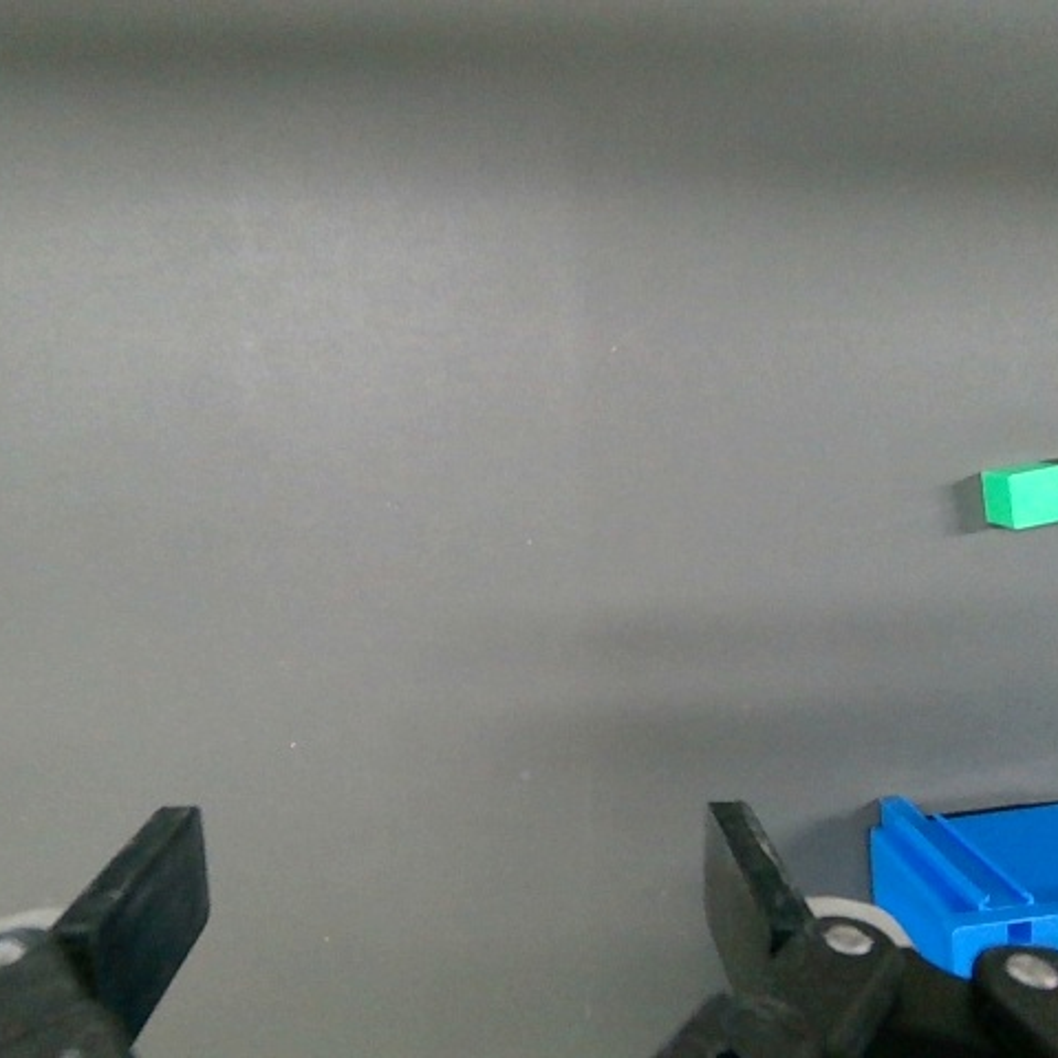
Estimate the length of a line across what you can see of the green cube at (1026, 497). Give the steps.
Physical span ≈ 3.7 cm
Opposite edges: (1023, 466), (1029, 525)
Span in the image = sqrt((1029 - 1023)^2 + (525 - 466)^2) = 59 px
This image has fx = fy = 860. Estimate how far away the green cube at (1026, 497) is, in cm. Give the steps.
Depth = focal length * physical span / span in the image = 860 * 3.7 / 59 = 53.9 cm
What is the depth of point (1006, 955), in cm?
10.1
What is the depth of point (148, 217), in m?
0.532
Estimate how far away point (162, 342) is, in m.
0.543
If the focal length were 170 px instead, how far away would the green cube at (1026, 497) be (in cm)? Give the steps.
Depth = focal length * physical span / span in the image = 170 * 3.7 / 59 = 10.7 cm
